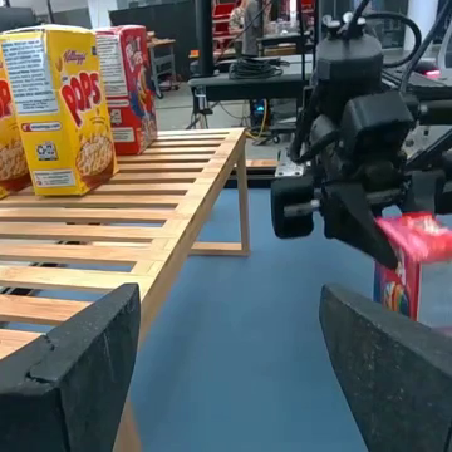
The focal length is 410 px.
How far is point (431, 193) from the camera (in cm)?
34.5
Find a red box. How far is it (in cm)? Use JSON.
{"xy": [122, 43], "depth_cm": 37.8}
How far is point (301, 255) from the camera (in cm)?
53.7
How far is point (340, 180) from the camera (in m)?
0.358
